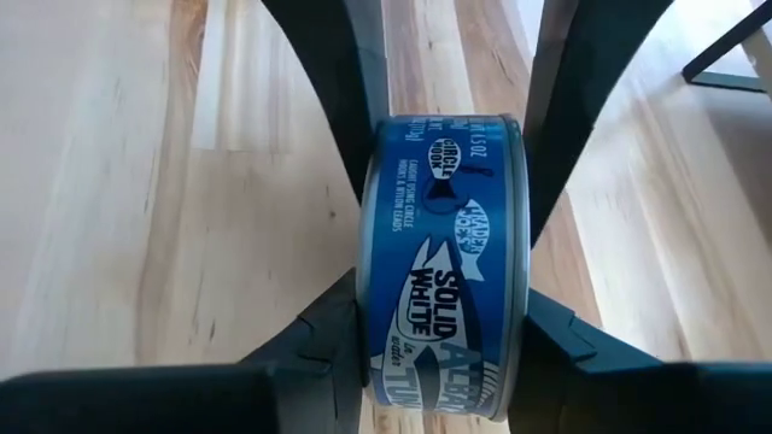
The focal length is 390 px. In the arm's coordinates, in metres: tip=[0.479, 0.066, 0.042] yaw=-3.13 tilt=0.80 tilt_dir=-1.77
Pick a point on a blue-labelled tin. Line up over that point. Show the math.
Blue-labelled tin: at (446, 258)
Spot straight below the gripper: (432, 284)
Error right in the picture ≈ -0.007 m, ignoring height (the point only appears right of the landing spot because of the viewpoint)
Error up in the picture ≈ -0.003 m
Picture right, in the arm's axes = (cos(yaw), sin(yaw)) = (cos(-3.13), sin(-3.13)) = (-1.000, -0.012)
Picture up, in the arm's axes = (-sin(yaw), cos(yaw)) = (0.012, -1.000)
Move = error right × picture right + error up × picture up = -0.007 × (-1.000, -0.012) + (-0.003) × (0.012, -1.000) = (0.007, 0.003) m
Goal = tip + move = (0.479, 0.066) + (0.007, 0.003) = (0.486, 0.069) m
Distance to move = √(0.007² + 0.003²) = 0.008 m
Lined up before the move (within 0.02 m)? 0.008 < 0.02, so yes
